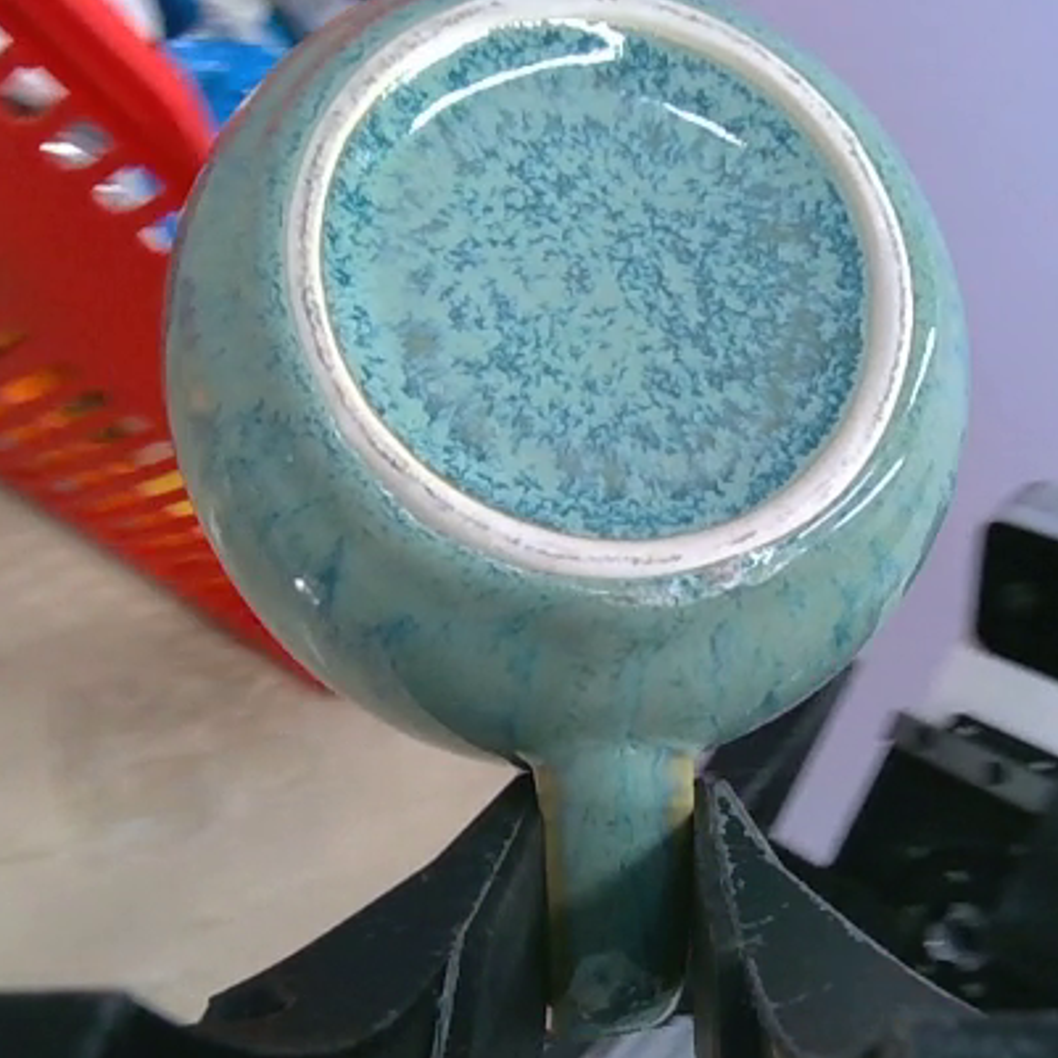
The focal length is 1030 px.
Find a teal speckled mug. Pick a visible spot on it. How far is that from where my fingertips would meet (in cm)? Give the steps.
Where the fingertips would meet: at (622, 796), depth ≈ 14.8 cm
Teal speckled mug: at (565, 346), depth ≈ 10.5 cm
Ahead = object depth − fingertip depth = 10.5 − 14.8 = -4.3 cm
Right of the fingertips ≈ -0.3 cm
Down from the fingertips ≈ -5.3 cm
Total distance = √(ahead² + right² + down²) = √((-4.3)² + (-0.3)² + (-5.3)²) = 6.8 cm
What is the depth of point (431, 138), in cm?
10.6
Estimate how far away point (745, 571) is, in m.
0.102
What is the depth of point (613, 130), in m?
0.109
